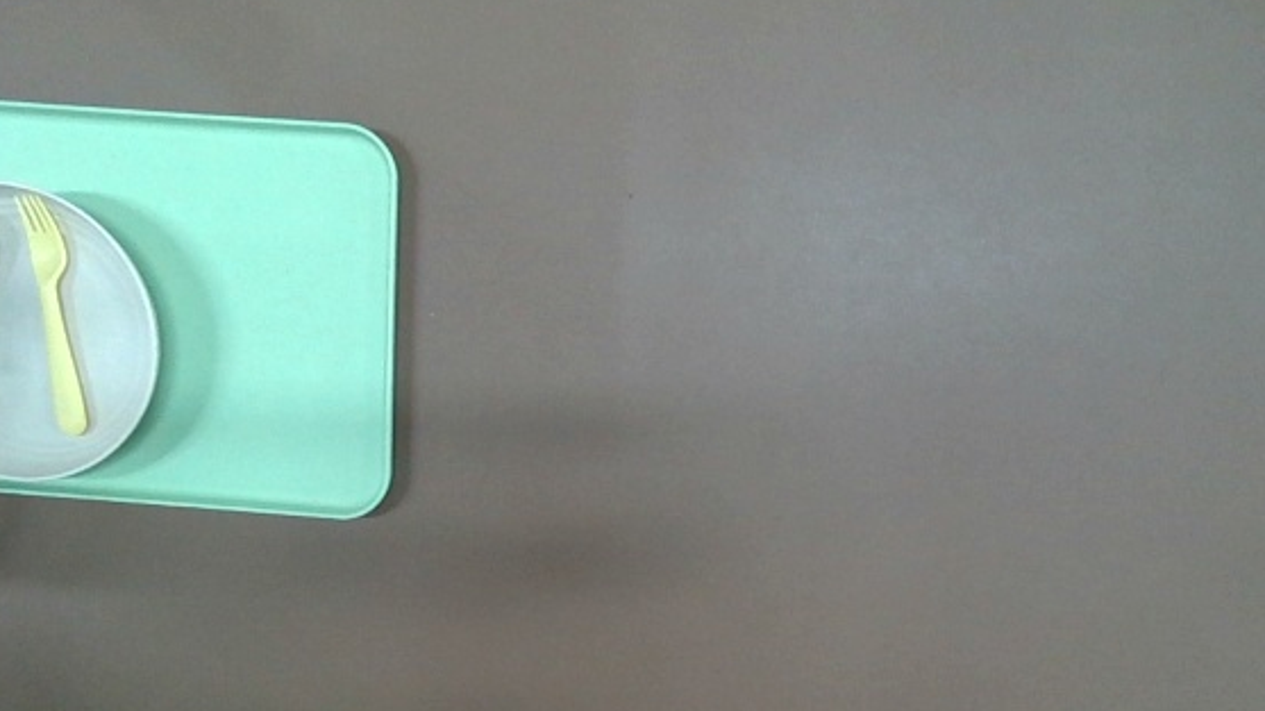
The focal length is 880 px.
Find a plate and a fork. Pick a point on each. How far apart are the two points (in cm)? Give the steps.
Plate: at (10, 437), depth ~ 61.6 cm
Fork: at (44, 237), depth ~ 59.0 cm
Gap across the image ~ 14.2 cm
Depth gap = 61.6 - 59.0 = 2.6 cm
Straight-line distance = sqrt(gap across the image**2 + depth gap**2) = sqrt(14.2**2 + 2.6**2) = 14.4 cm
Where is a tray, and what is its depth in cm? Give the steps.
Position in the image: (253, 221)
Opposite edges: (160, 502), (185, 114)
Size in the image = sqrt((185 - 160)**2 + (502 - 114)**2) = 389 px
Actual size ~ 26.7 cm
Distance = focal length * actual size / size in the image = 880 * 26.7 / 389 = 60.4 cm
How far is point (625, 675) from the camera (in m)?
0.631
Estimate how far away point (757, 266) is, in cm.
58.4
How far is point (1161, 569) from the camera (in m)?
0.603
